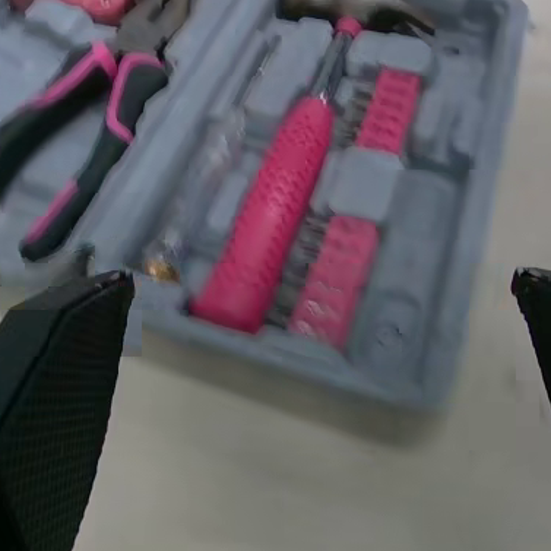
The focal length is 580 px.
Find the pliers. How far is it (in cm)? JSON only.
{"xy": [127, 67], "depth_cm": 23.8}
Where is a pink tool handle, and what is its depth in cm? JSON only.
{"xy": [234, 298], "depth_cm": 17.6}
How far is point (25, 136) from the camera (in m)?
0.22
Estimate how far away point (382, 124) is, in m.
0.22
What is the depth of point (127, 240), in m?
0.19
